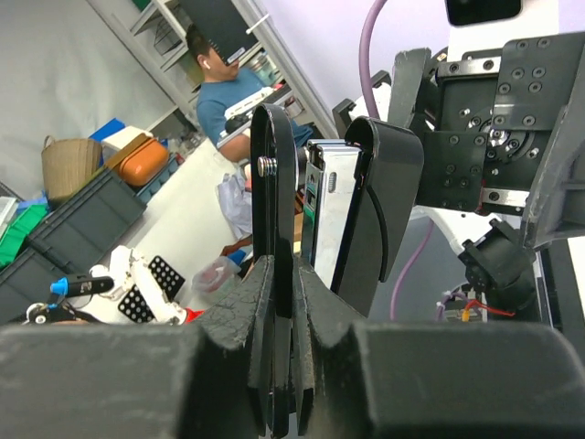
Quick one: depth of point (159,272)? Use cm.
235.4 cm
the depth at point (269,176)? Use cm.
12.8 cm
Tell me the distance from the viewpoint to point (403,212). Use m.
0.141 m
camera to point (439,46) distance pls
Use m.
0.606 m
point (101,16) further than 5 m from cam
No
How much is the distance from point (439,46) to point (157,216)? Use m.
2.263 m
